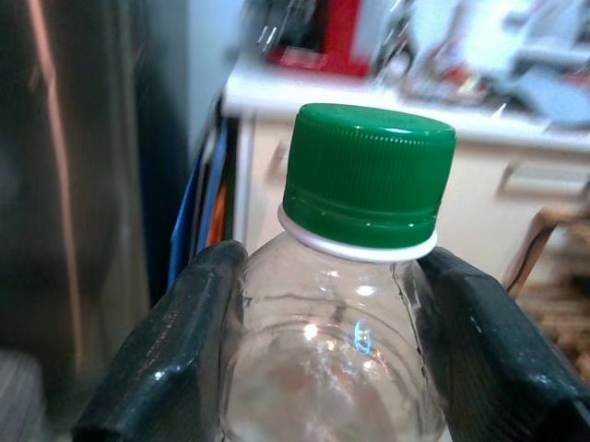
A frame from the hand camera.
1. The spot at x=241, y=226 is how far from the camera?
655 mm
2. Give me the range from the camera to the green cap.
60 mm
